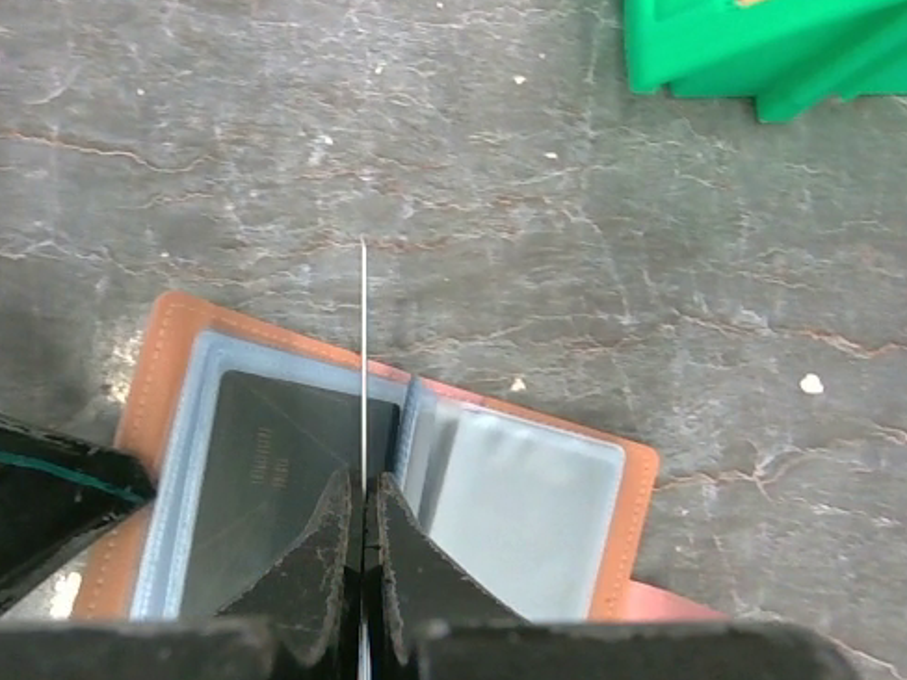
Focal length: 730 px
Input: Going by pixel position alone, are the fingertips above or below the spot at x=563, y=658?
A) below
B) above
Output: B)
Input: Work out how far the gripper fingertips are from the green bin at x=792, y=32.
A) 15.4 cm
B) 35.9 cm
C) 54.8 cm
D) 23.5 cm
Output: A)
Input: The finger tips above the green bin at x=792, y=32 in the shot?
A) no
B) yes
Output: A)
